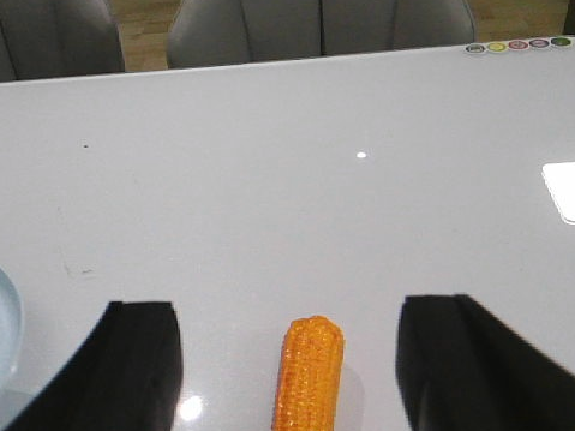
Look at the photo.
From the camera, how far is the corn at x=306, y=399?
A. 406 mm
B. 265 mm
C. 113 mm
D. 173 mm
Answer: A. 406 mm
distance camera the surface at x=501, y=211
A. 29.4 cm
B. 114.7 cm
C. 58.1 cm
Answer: C. 58.1 cm
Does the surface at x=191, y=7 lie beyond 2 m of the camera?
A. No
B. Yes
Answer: A. No
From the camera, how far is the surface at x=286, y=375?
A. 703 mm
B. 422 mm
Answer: B. 422 mm
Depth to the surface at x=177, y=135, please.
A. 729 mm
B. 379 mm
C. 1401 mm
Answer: A. 729 mm
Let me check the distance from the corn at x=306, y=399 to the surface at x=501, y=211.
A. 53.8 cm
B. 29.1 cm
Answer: B. 29.1 cm
